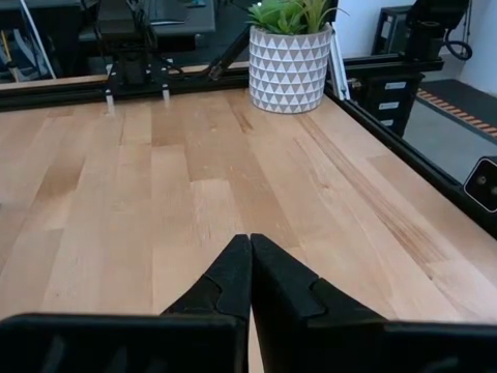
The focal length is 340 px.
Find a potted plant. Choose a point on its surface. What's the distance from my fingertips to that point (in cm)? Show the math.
Where the fingertips would meet: at (243, 248), depth ≈ 11.0 cm
Potted plant: at (290, 30), depth ≈ 54.1 cm
Ahead = object depth − fingertip depth = 54.1 − 11.0 = 43.1 cm
Right of the fingertips ≈ 11.7 cm
Down from the fingertips ≈ -27.8 cm
Distance = √(ahead² + right² + down²) = √(43.1² + 11.7² + (-27.8)²) = 52.6 cm
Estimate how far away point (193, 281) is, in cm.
29.7
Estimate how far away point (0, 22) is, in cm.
93.1
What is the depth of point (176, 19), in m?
1.042
